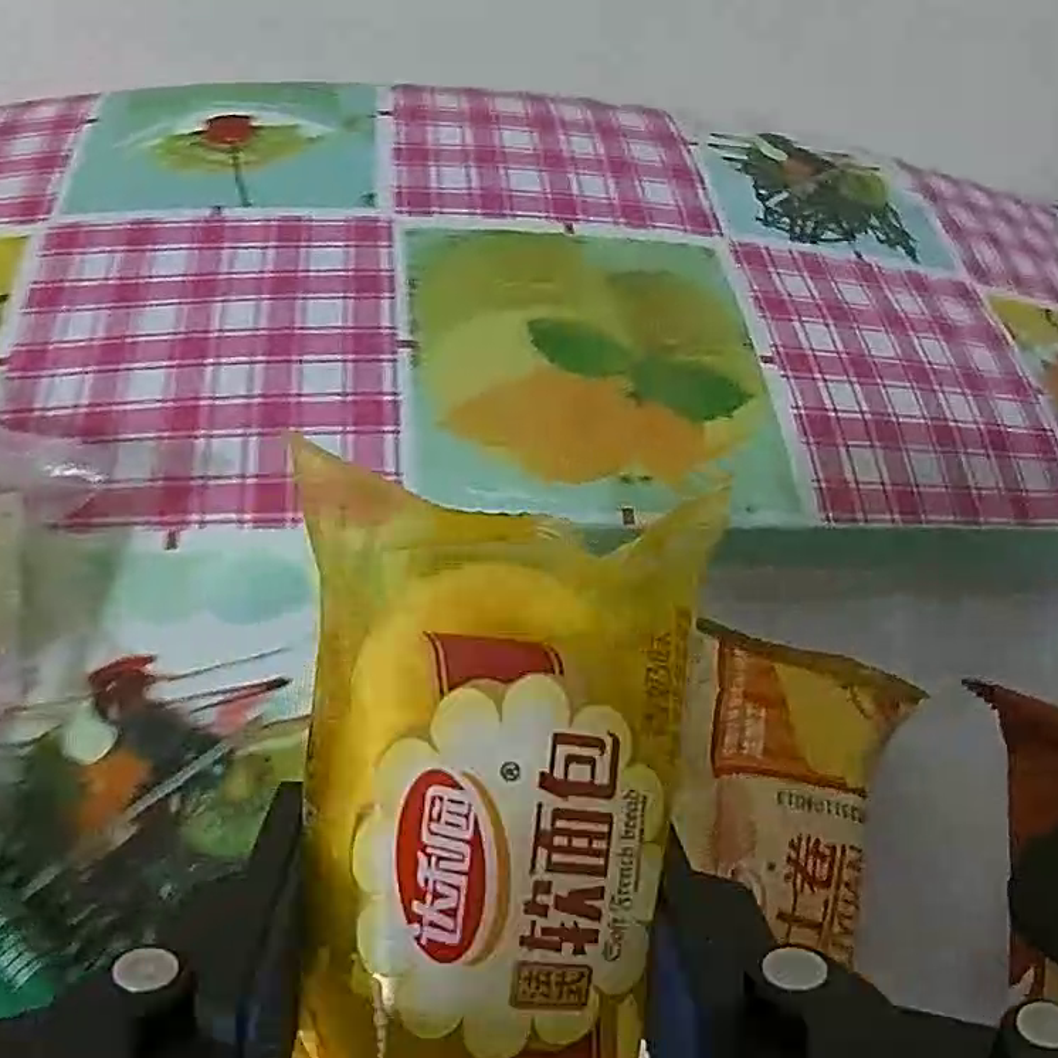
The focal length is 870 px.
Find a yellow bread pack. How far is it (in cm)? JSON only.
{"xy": [505, 828], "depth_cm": 8.8}
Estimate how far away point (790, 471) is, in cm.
25.0
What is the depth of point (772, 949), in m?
0.083
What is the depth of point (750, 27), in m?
0.306
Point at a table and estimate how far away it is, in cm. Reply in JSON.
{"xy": [207, 321], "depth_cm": 25.2}
